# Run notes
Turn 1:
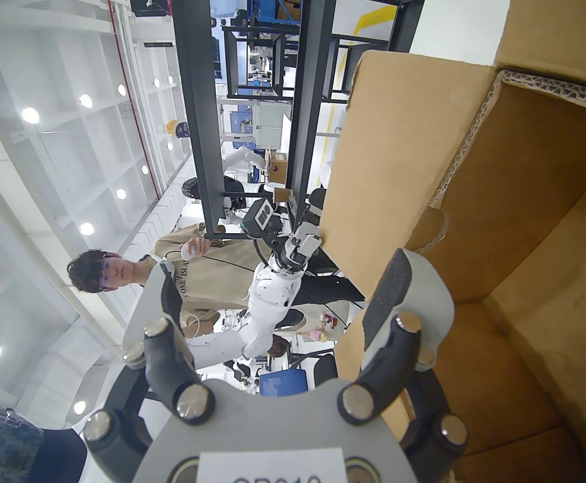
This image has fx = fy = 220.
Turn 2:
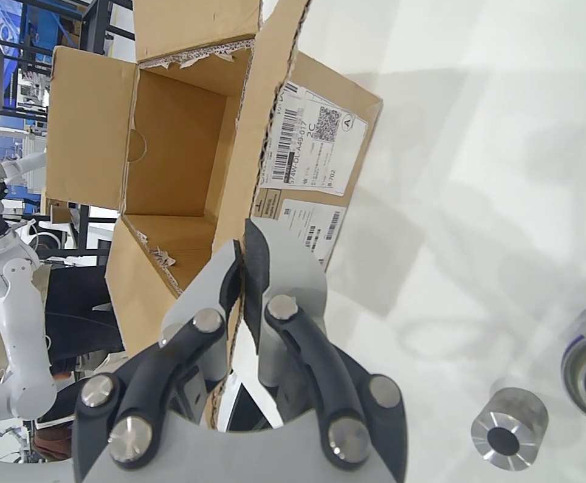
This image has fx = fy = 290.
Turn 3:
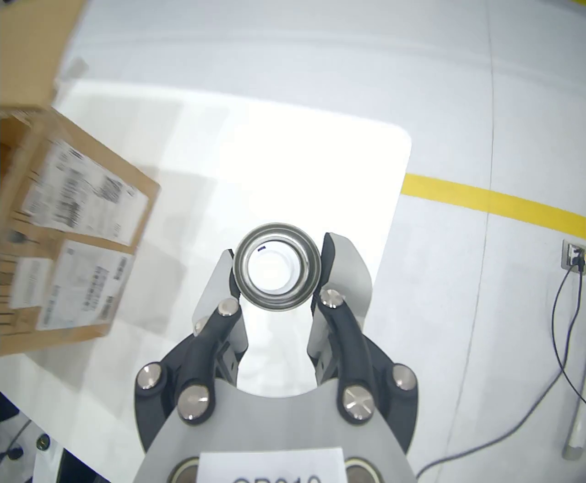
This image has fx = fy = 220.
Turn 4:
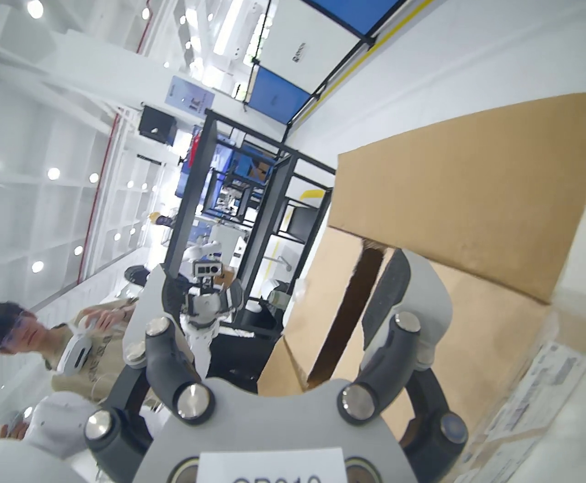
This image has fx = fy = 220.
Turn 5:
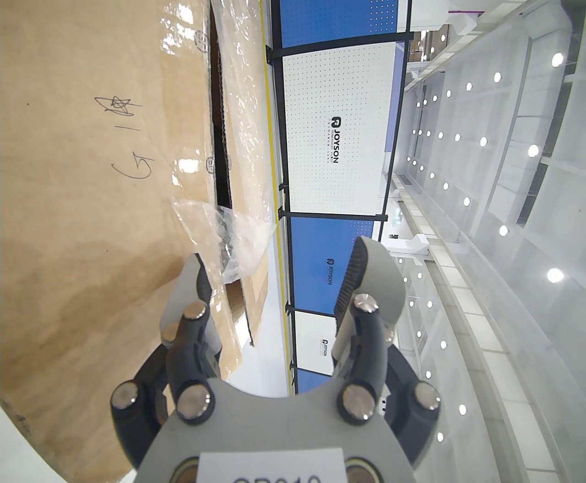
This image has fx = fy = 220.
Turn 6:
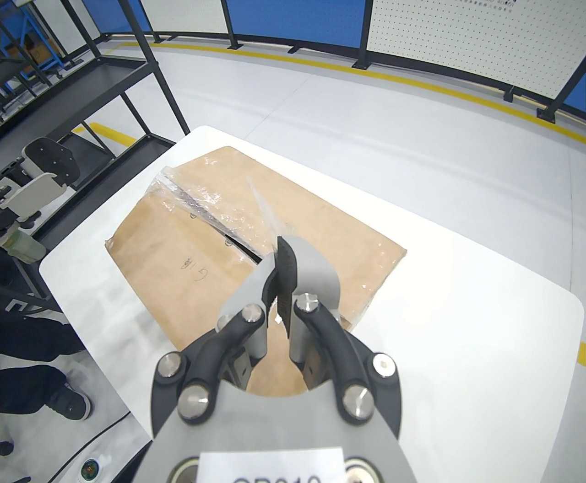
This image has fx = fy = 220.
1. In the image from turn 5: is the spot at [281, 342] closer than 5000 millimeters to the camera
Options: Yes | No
Yes
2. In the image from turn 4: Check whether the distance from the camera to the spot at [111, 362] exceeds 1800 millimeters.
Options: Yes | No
No
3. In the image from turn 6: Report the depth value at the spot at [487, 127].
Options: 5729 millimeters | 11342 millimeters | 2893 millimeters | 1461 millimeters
1461 millimeters
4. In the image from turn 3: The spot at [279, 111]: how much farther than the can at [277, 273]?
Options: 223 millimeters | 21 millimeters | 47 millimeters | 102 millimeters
223 millimeters
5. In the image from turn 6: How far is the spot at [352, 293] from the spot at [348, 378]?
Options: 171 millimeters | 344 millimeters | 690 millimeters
171 millimeters
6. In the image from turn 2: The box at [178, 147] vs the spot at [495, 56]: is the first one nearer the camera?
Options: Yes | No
No
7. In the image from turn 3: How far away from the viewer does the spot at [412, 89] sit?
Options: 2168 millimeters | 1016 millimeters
1016 millimeters
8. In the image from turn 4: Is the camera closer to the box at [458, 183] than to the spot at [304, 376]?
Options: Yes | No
Yes
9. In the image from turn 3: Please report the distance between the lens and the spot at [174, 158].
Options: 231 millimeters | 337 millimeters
337 millimeters
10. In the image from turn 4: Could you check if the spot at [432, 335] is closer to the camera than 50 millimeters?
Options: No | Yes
No
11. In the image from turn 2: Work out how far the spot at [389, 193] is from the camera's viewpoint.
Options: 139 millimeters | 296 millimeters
296 millimeters
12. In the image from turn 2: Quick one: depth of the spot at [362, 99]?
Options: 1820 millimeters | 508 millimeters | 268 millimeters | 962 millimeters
268 millimeters
